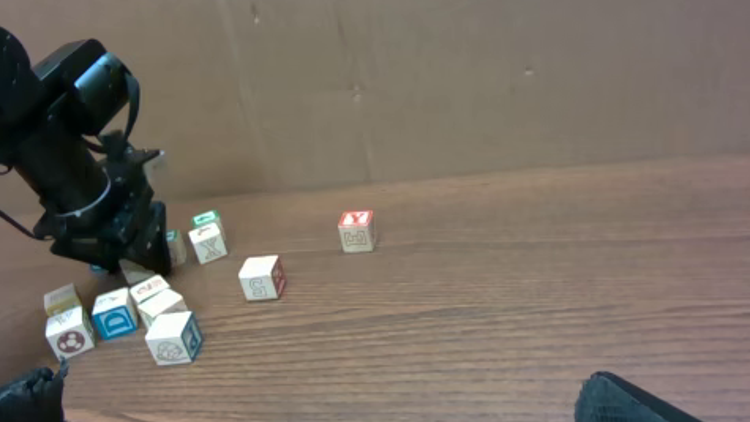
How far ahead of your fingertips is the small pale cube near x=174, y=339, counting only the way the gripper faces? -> Roughly 0.244 meters
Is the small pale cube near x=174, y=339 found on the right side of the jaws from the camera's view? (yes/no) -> No
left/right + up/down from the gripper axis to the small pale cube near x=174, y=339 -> 0.124 meters left, 0.184 meters down
